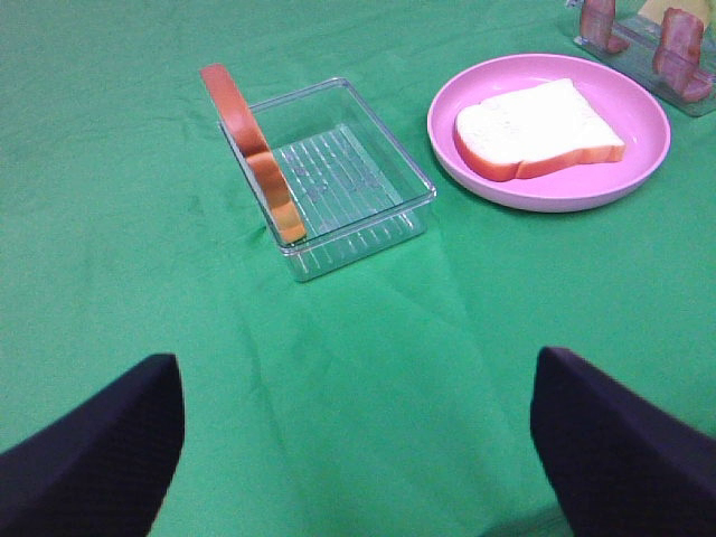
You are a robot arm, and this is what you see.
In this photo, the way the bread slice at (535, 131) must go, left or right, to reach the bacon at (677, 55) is right.
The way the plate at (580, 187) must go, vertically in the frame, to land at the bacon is up.
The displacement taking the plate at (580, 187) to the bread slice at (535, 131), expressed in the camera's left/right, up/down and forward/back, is 3.1 centimeters left, 5.4 centimeters up and 2.3 centimeters forward.
